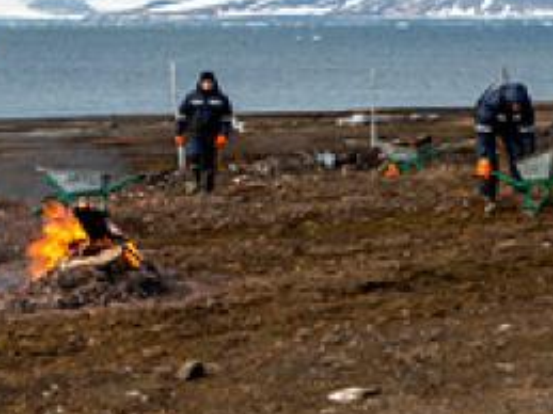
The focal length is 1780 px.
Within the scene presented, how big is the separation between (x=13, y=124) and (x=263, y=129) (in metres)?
14.2

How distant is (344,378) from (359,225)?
29.9 feet

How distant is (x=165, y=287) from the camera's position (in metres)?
16.7

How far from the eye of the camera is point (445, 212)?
21.3 meters

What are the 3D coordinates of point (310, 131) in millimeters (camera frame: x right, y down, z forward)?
(964, -2143, 50468)

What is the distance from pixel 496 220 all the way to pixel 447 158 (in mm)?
15313

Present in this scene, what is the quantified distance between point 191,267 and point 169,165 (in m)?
24.4

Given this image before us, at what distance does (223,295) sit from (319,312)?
1.65m

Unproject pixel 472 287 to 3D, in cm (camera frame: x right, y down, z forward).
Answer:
(170, 69, 1560)

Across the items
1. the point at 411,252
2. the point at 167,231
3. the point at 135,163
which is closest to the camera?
the point at 411,252

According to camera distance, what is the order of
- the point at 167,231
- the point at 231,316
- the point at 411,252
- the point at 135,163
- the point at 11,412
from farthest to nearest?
the point at 135,163 > the point at 167,231 > the point at 411,252 > the point at 231,316 > the point at 11,412

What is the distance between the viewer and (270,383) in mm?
11944

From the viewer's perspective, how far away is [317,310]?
1509 cm

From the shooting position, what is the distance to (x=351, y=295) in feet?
52.0

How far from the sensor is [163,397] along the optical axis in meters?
11.7

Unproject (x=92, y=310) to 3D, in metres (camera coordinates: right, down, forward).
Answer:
(-1.63, 0.92, 15.84)

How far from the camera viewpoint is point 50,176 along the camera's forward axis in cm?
2223

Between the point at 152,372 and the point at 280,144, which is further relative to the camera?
the point at 280,144

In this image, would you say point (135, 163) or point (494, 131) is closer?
point (494, 131)

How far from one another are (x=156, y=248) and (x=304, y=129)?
3179 centimetres

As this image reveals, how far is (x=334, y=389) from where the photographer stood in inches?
457

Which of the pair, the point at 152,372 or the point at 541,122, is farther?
the point at 541,122

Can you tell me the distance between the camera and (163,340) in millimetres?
14128
